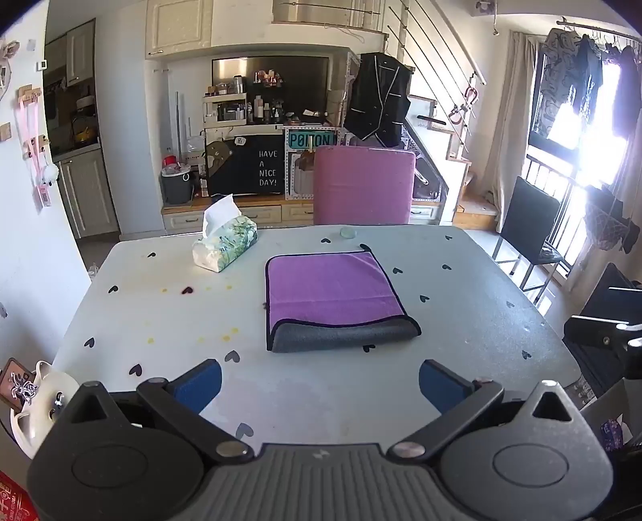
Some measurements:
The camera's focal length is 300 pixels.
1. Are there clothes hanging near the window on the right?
Yes
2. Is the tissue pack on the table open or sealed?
Open
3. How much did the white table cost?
Can't tell from the photo
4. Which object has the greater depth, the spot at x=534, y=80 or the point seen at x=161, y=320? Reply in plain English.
That would be the spot at x=534, y=80.
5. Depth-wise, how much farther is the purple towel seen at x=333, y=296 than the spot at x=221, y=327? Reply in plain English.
Something like 8.6 centimetres.
